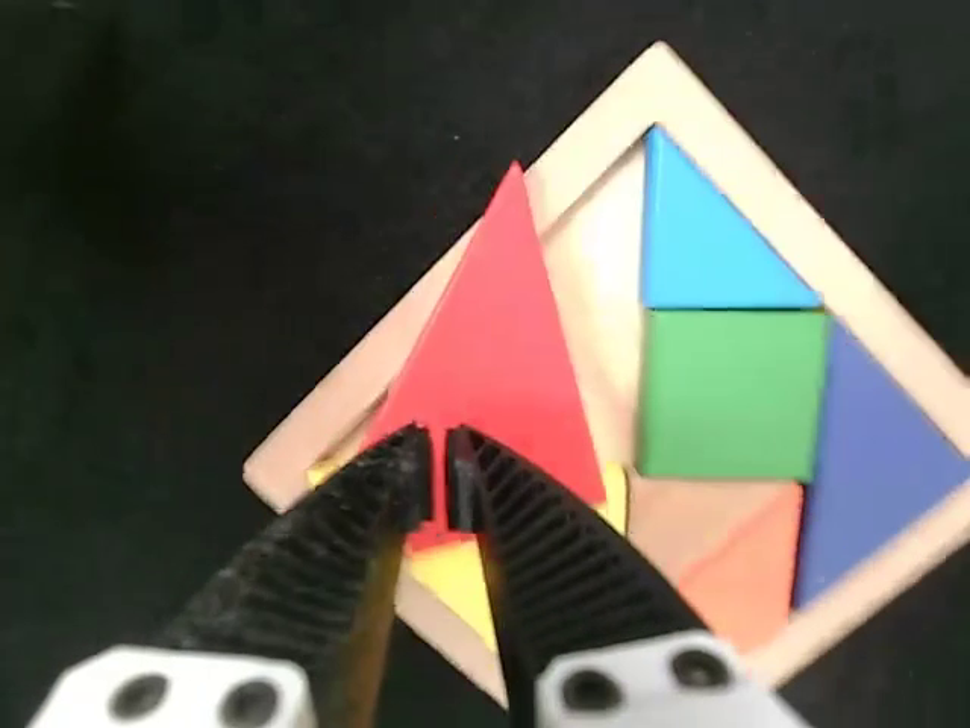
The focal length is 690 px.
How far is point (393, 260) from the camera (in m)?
0.15
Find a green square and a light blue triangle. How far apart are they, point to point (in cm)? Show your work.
Green square: at (732, 379), depth: about 14.5 cm
Light blue triangle: at (708, 258), depth: about 14.1 cm
Offset in the image plane: about 2.6 cm
Depth offset = 14.5 - 14.1 = 0.4 cm
Straight-line distance = sqrt(offset in the image plane^2 + depth offset^2) = sqrt(2.6^2 + 0.4^2) = 2.6 cm
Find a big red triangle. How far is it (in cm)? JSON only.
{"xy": [487, 367], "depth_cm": 14.4}
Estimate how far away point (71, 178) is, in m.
0.14
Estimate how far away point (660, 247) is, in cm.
14.0
